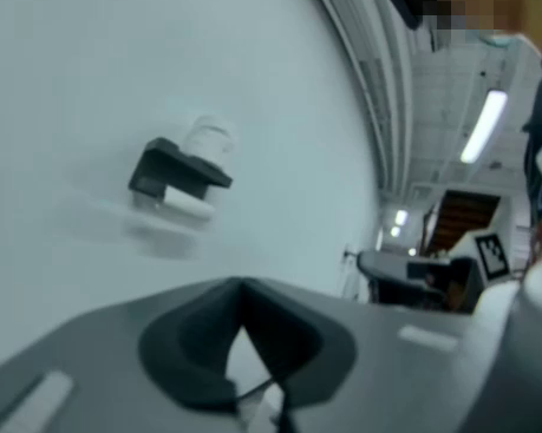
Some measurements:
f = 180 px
At what distance from the camera does the holder seen at <172, 170> appear?
=> 32.9cm.
What's the straight distance from pixel <281, 76> over to the holder seen at <172, 170>?
=> 56.0cm.
What distance is pixel <267, 57> from the camera at?
=> 48.2cm.
Is pixel <249, 161> nearer to the camera than pixel <394, 165>, or the other way round?
=> Pixel <249, 161>.
Estimate the distance from the camera to pixel <193, 145>.
=> 28.8cm.
